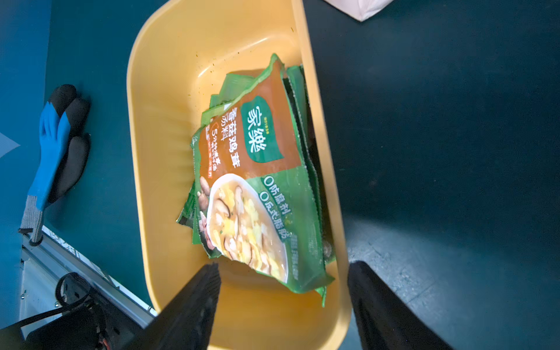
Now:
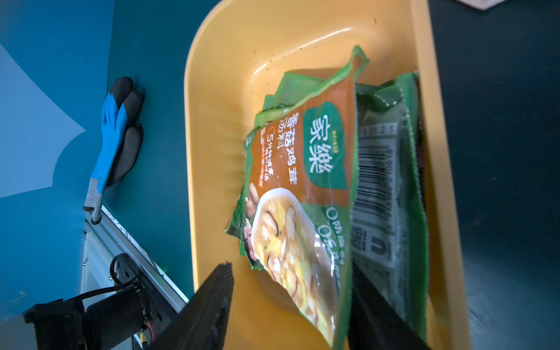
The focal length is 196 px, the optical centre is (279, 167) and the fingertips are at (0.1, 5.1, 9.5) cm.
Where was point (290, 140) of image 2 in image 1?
[232, 130]
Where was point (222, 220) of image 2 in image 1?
[173, 211]
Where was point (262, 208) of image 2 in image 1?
[213, 197]
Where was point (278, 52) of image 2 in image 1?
[219, 56]
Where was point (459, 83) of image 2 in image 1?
[354, 78]
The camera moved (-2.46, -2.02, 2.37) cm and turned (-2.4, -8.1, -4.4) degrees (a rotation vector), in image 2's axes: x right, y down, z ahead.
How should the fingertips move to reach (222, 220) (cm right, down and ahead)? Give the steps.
In image 1: (173, 211)
Lens distortion: small
Corrected for the turn = (173, 211) rotated by (2.4, 8.1, 4.4) degrees = (205, 193)
Disparity in y = 193 − 220 = -27 px
Pixels from centre = 193 − 167 = 26 px
Depth = (focal length × move down − pixels from centre × move ahead) / disparity = (196 × (-2.02) − 26 × 2.37) / (-27) = (-395.92 − 61.62) / (-27) = -457.54 / (-27) = 16.9 cm
Right of the camera ≈ -4.9 cm
Down from the camera ≈ 4.3 cm
Offset = (right, down, depth) − fingertips = (-4.9, 4.3, 16.9) − (0.1, 5.1, 9.5) = (-5.0, -0.8, 7.4) cm
Would closing now pinch that exact spot? no
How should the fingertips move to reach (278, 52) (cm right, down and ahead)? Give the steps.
In image 1: (219, 56)
Lens distortion: small
Corrected for the turn = (219, 56) rotated by (2.4, 8.1, 4.4) degrees = (256, 45)
Disparity in x = 256 − 278 = -22 px
Pixels from centre = 256 − 279 = -23 px
Depth = (focal length × move right − pixels from centre × move ahead) / disparity = (196 × (-2.46) − (-23) × 2.37) / (-22) = (-482.16 − (-54.51)) / (-22) = -427.65 / (-22) = 19.4 cm
Right of the camera ≈ -0.1 cm
Down from the camera ≈ -10.5 cm
Offset = (right, down, depth) − fingertips = (-0.1, -10.5, 19.4) − (0.1, 5.1, 9.5) = (-0.2, -15.6, 9.9) cm
Would closing now pinch that exact spot? no
